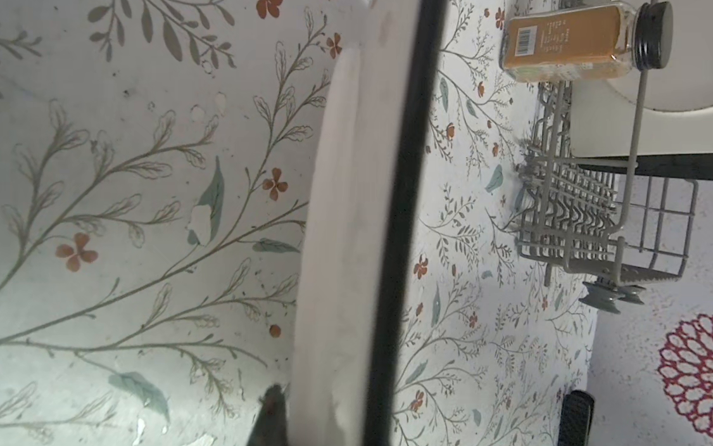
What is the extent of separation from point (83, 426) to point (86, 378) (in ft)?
0.06

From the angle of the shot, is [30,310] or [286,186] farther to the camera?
[286,186]

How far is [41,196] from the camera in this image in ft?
0.43

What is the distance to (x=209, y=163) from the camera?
17.3cm

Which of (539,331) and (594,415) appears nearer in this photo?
(539,331)

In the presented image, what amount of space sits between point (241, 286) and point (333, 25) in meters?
0.13

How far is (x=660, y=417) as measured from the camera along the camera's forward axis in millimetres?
725

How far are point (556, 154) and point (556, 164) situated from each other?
0.034 ft

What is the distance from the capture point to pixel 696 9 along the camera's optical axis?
1.185ft

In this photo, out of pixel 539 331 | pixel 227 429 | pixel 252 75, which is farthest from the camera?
pixel 539 331

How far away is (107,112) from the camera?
0.461 ft

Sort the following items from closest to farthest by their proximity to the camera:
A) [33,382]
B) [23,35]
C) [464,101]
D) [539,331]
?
1. [23,35]
2. [33,382]
3. [464,101]
4. [539,331]

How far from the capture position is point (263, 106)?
0.618 ft

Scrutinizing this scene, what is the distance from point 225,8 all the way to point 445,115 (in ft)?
0.60

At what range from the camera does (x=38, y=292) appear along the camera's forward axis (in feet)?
0.45

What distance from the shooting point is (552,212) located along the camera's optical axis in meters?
0.48

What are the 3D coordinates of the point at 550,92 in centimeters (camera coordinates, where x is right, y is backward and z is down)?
(19.7, -44.3, -12.7)

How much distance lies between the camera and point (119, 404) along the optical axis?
164 mm

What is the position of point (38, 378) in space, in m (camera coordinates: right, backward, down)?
(-0.107, -0.141, 0.049)

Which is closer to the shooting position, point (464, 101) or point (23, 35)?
point (23, 35)

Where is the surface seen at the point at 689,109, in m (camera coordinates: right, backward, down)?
(0.269, -0.362, -0.089)

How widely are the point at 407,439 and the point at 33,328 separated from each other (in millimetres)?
268

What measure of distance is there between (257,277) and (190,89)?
0.09 metres
